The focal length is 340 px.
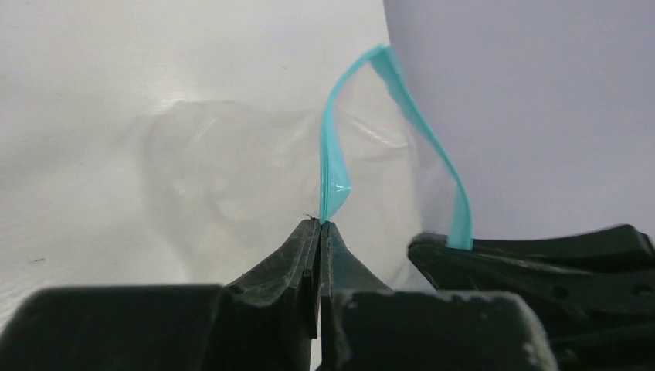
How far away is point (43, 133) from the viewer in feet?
0.779

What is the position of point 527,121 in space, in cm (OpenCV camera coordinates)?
(34.5, -11.9, 58.6)

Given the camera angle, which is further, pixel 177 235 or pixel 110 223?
pixel 177 235

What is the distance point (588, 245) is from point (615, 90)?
461 mm

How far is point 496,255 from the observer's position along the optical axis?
19.9 cm

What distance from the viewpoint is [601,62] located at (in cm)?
49.9

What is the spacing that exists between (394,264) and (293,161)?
0.981ft

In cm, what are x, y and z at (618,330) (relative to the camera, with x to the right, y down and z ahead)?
(13.9, 6.8, 16.1)

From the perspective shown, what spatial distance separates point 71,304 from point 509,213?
29.23 inches

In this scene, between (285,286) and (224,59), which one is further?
(224,59)

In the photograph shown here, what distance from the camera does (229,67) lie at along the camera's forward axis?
35.8 centimetres

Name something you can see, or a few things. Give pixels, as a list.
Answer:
- teal zipper (330,154)

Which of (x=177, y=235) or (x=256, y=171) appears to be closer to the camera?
(x=177, y=235)

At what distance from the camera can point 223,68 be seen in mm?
352

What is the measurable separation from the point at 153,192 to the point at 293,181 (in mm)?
175

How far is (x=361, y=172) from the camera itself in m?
0.550

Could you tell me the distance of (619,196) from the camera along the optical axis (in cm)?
55.6

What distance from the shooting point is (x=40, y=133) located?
237 mm
